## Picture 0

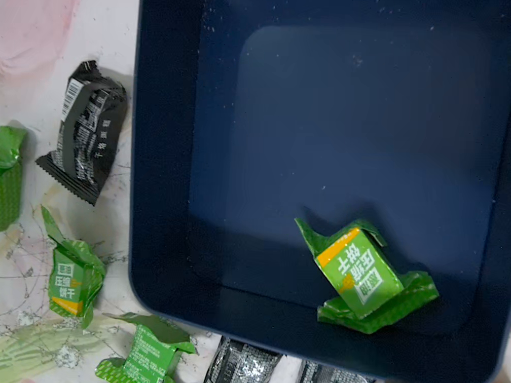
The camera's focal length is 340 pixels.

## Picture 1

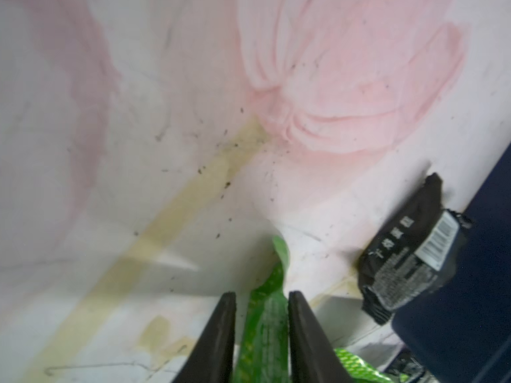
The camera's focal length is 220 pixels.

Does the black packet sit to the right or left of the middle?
Right
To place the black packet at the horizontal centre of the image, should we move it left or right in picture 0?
Right
